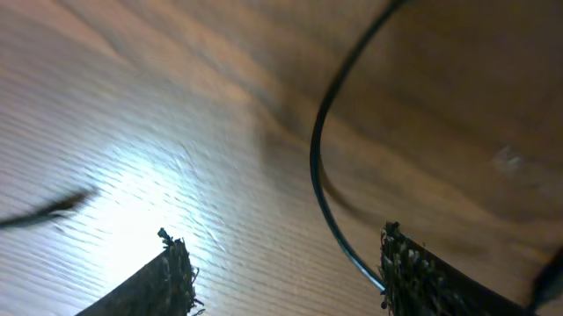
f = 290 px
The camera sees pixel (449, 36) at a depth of 15 cm.
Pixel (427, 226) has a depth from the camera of 17 cm.
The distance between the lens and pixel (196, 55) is 14 cm.
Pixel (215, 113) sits 15 cm from the camera.
